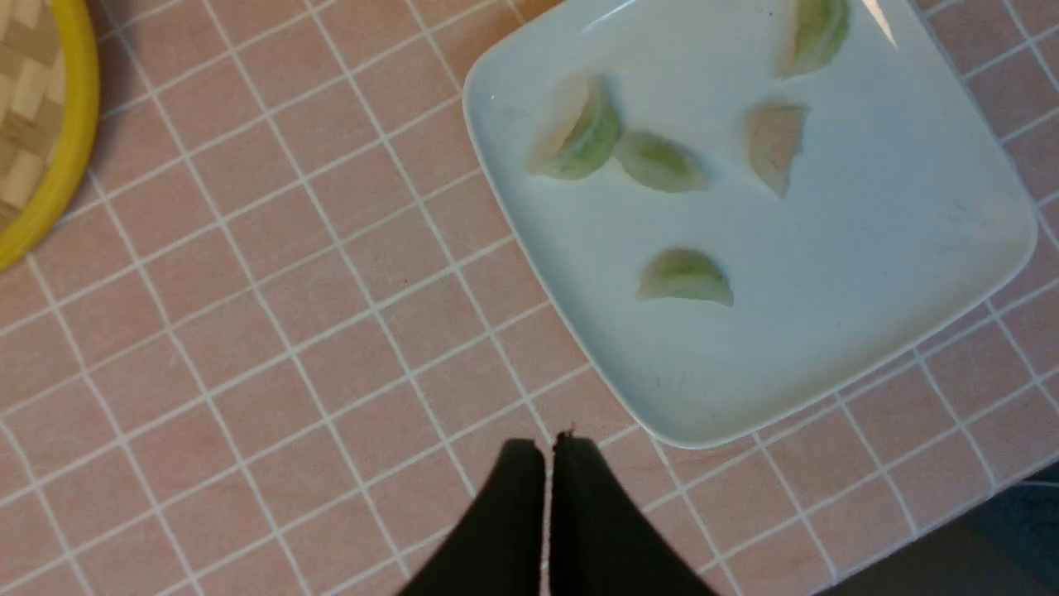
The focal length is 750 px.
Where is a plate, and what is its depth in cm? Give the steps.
Pixel: (862, 259)
Opposite edges: (545, 288), (940, 55)
Size in pixels = √((940 - 545)² + (288 - 55)²) = 459 px
Actual size ≈ 23.7 cm
Distance = focal length · actual size / size in pixels = 750 · 23.7 / 459 = 38.7 cm
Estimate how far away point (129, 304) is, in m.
0.386
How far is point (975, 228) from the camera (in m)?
0.388
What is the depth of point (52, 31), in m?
0.366
